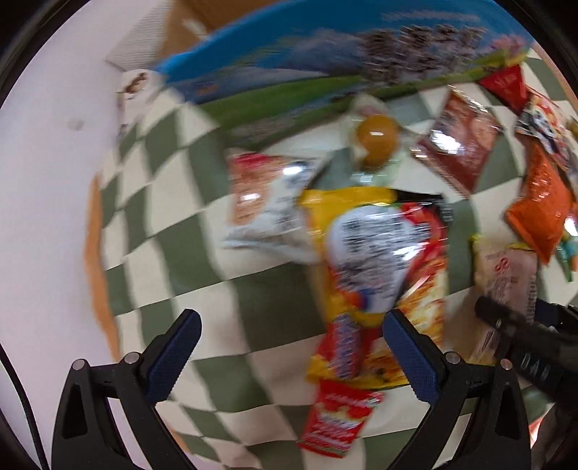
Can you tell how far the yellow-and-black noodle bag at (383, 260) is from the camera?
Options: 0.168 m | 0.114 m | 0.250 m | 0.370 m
0.168 m
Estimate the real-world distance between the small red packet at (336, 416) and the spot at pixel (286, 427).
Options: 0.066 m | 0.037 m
0.066 m
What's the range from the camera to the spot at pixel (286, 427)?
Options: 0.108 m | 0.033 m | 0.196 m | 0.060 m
0.196 m
